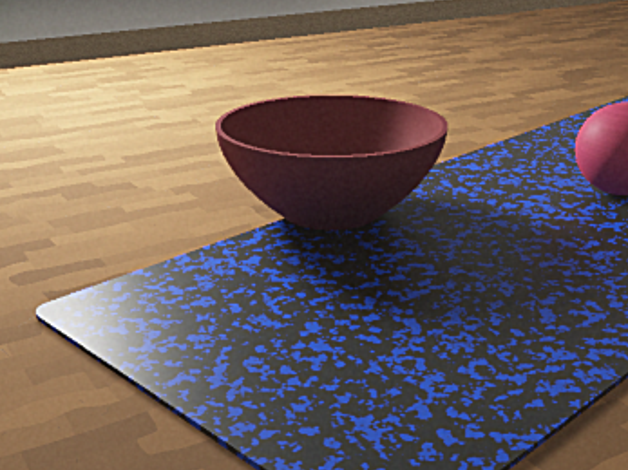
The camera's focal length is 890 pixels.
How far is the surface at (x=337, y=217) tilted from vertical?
Approx. 46 degrees
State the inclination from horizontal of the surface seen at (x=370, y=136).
Approx. 59 degrees
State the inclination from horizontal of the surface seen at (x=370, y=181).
Approx. 67 degrees
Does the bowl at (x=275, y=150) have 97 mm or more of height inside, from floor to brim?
No
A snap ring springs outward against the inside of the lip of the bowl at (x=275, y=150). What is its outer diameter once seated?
Approx. 127 mm
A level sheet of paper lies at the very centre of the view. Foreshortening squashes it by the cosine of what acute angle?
Approx. 67 degrees
